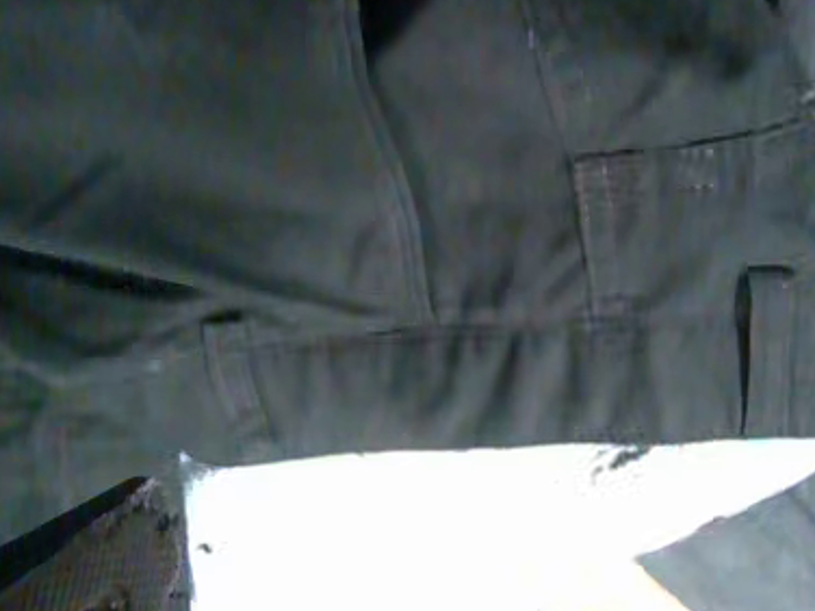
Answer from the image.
What's the distance from the claw tips to the waistband seen at <527, 341>? (in centimetres) No need to be exact. Digits only.
14
